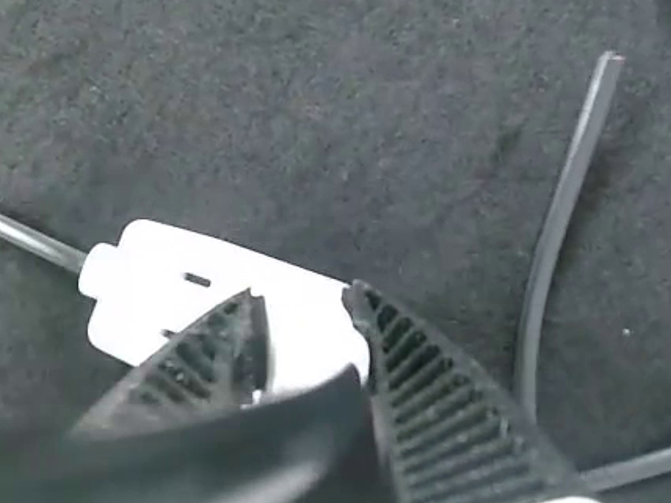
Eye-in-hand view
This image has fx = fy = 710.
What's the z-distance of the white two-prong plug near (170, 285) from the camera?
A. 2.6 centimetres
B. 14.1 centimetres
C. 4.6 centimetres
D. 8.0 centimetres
B. 14.1 centimetres
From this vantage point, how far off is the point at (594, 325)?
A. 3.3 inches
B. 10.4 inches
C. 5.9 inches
C. 5.9 inches
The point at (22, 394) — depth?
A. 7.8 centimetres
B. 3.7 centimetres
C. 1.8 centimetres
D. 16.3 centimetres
D. 16.3 centimetres
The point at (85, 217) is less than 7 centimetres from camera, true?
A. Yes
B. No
B. No
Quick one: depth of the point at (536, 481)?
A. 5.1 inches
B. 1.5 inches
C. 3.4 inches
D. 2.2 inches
C. 3.4 inches
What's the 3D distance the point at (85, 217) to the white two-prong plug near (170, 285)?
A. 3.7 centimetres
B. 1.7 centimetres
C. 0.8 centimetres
A. 3.7 centimetres
